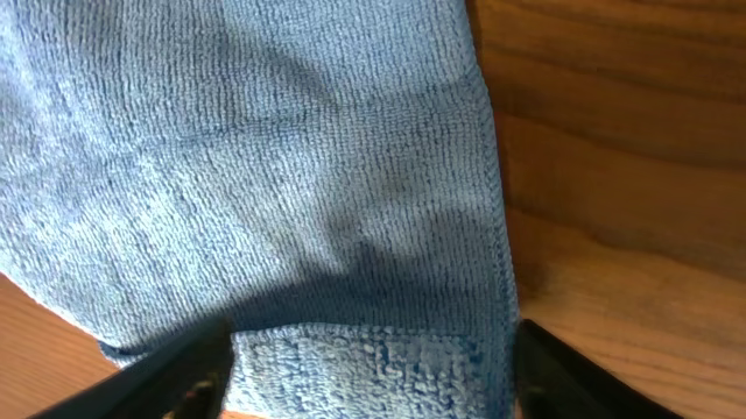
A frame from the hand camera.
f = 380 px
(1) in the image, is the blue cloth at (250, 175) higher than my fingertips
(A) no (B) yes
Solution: (B)
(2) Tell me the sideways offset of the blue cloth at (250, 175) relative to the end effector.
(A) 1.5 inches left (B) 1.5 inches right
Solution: (A)
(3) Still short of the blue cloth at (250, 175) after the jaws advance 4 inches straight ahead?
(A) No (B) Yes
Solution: (A)
